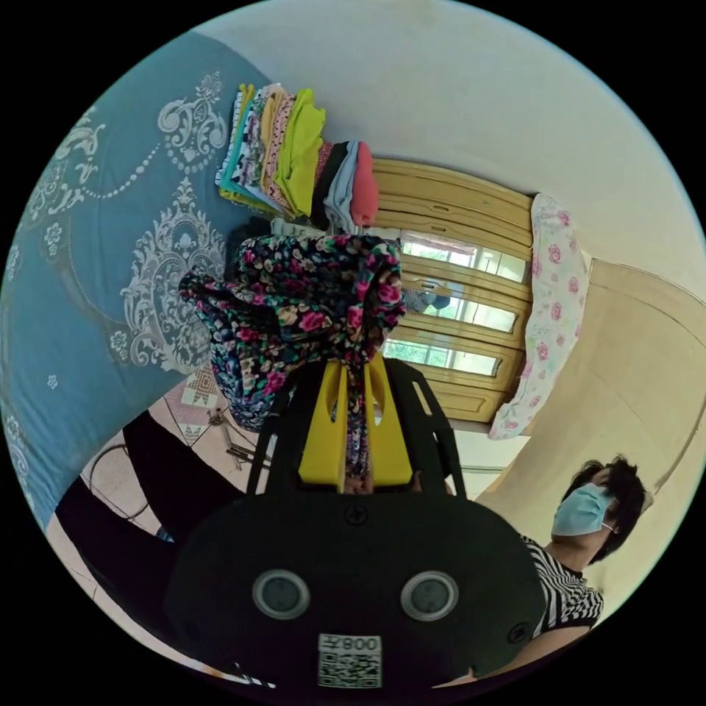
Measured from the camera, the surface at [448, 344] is 175.2 cm away.
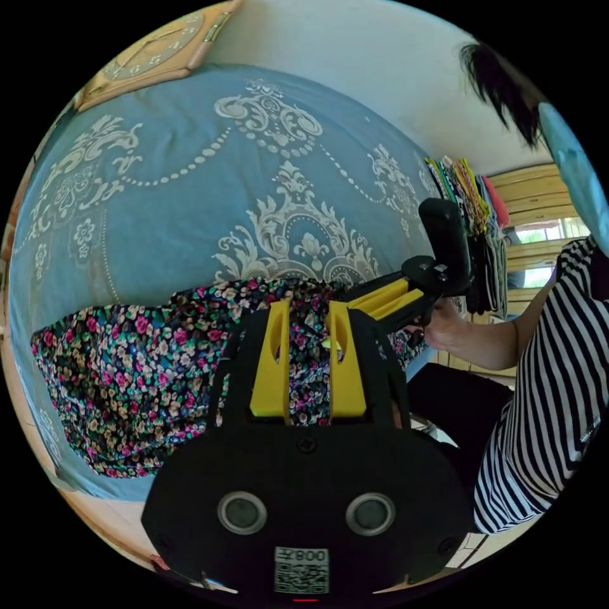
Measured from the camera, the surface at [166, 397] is 17.9 cm away.
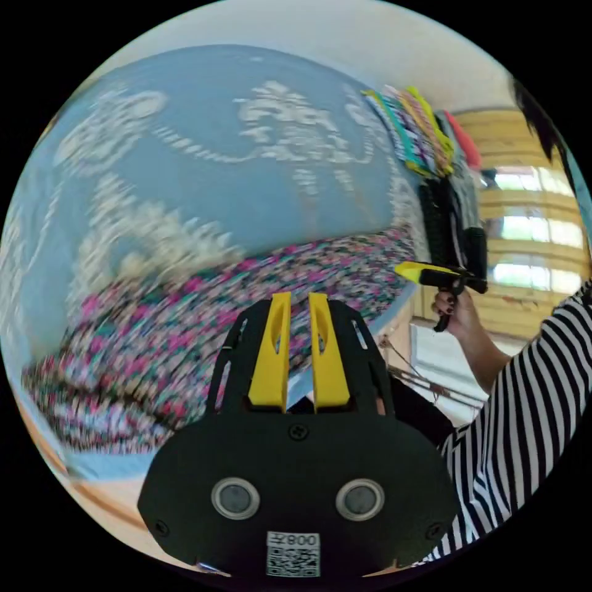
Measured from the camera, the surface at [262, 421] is 4.9 cm away.
